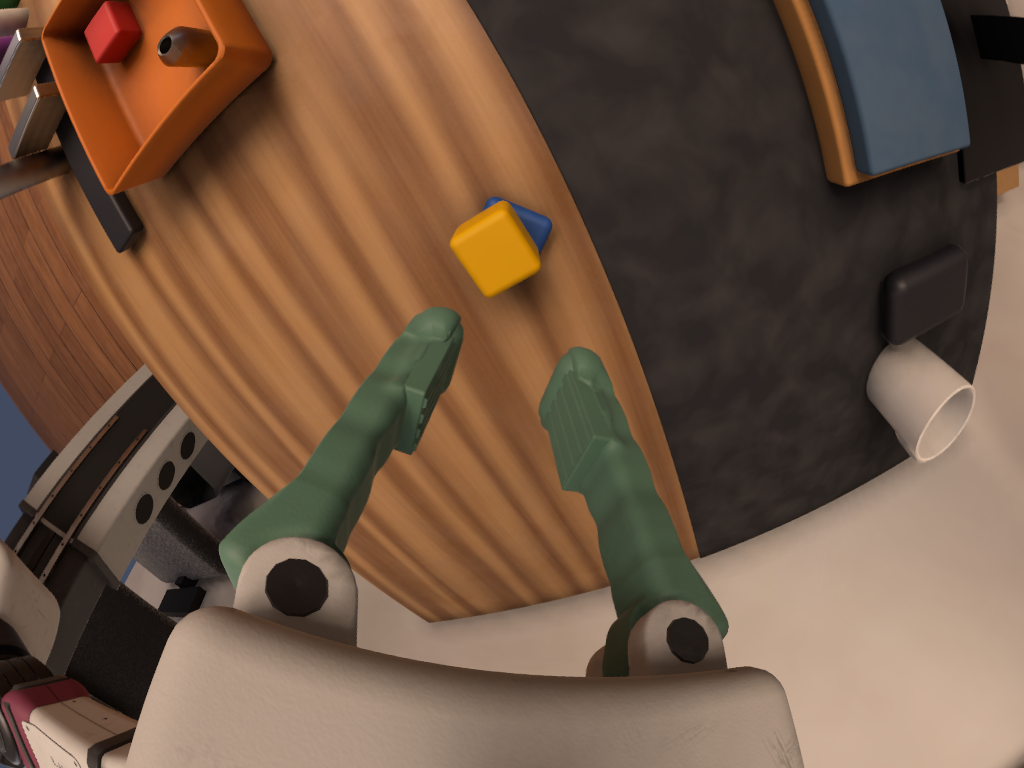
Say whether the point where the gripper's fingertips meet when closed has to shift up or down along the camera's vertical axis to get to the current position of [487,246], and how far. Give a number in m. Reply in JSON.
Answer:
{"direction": "up", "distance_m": 0.068}

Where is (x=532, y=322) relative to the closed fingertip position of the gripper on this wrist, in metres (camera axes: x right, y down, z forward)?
(0.018, -0.039, 0.163)

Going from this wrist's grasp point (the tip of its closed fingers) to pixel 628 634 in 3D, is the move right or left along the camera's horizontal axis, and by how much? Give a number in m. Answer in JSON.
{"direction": "right", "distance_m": 0.024}

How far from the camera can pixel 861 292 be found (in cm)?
27.0

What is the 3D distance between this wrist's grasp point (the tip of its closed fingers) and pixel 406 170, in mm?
177

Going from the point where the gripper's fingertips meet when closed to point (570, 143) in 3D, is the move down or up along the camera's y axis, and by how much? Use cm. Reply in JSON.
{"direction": "up", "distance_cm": 14.2}

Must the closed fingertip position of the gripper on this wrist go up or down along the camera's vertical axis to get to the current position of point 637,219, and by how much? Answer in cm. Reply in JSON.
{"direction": "up", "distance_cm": 10.3}

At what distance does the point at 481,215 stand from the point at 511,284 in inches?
1.73

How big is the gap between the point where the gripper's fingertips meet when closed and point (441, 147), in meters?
0.175

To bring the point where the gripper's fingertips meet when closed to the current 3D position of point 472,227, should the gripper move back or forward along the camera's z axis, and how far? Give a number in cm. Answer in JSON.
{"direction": "forward", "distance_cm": 7.7}

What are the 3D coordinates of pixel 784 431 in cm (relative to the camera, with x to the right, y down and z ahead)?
(27.3, 4.8, 35.7)

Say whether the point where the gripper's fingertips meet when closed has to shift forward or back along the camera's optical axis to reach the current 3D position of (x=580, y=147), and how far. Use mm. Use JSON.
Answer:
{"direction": "forward", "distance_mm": 91}

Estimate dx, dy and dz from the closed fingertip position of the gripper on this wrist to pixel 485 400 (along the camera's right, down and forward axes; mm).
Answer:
(-19, 19, 203)

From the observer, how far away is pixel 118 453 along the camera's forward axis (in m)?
0.479

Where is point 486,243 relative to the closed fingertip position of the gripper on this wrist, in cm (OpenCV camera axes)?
(-1.1, -7.0, 8.0)

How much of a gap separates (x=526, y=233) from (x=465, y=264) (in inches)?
1.64

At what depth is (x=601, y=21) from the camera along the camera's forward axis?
0.587 feet

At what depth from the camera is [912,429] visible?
25.1 centimetres

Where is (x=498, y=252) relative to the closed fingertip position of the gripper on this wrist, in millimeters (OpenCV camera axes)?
(-4, -66, 82)
